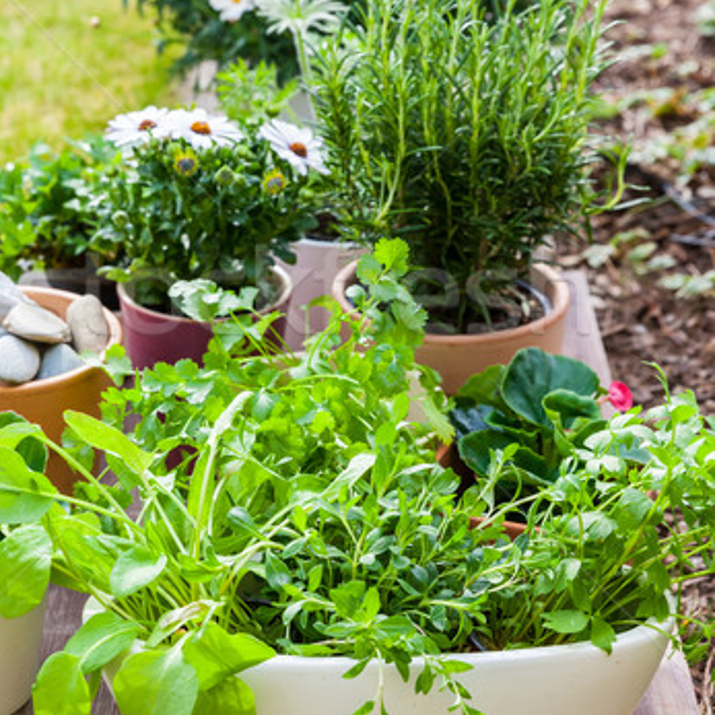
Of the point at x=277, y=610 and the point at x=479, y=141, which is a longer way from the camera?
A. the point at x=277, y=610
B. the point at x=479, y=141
B
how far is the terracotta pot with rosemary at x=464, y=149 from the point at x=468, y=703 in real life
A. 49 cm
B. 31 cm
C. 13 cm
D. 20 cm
A
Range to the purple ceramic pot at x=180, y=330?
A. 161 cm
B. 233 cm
A
